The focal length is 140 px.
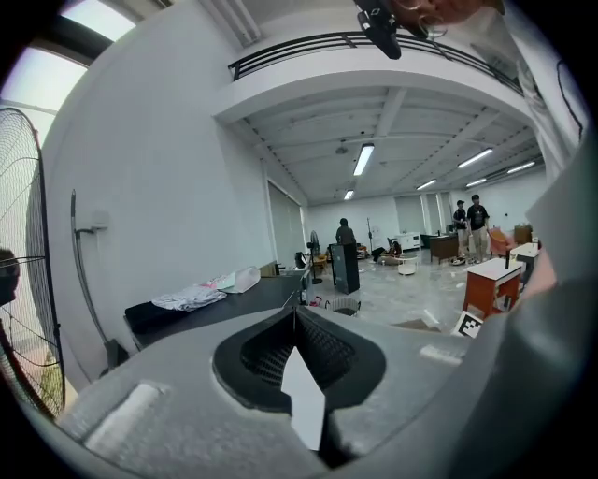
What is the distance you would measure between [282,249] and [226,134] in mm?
2397

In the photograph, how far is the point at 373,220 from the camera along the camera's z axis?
4873 mm

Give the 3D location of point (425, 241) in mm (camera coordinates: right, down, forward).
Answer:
(5459, 175, 4739)

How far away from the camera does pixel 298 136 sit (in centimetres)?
197.6

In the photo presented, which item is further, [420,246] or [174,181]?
[420,246]

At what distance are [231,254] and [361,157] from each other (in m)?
2.52

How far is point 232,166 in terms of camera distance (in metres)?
1.39

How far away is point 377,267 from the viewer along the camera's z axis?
4.11 meters

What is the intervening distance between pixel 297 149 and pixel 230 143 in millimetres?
1352

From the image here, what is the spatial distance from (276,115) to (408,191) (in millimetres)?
5399

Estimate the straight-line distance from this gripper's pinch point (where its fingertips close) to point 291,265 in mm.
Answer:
3651

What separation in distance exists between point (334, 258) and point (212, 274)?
2547 mm

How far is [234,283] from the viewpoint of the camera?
49.6 centimetres

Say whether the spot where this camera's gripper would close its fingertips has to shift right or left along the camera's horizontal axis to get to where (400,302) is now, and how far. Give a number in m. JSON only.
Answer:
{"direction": "right", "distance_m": 1.776}

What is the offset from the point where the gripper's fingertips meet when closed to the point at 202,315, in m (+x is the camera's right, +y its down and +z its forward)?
(-0.286, 0.178, 0.231)

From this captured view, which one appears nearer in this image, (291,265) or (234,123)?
(234,123)

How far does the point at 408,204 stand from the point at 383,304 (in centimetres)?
459.5

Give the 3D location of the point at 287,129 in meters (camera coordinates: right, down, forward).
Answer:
(-0.135, -1.610, 1.796)

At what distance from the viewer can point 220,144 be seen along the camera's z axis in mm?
1193

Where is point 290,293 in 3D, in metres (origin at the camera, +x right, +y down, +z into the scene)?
(-0.022, 0.193, 0.469)

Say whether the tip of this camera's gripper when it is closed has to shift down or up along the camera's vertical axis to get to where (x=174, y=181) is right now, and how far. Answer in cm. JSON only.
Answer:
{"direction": "up", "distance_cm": 43.4}

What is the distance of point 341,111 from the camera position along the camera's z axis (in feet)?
4.87

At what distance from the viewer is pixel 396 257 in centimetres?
377.0

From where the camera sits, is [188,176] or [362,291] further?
[362,291]

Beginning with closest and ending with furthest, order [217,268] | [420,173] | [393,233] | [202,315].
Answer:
[202,315]
[217,268]
[420,173]
[393,233]

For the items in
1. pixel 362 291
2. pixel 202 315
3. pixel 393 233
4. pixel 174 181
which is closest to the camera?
pixel 202 315

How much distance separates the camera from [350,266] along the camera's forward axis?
2.76m
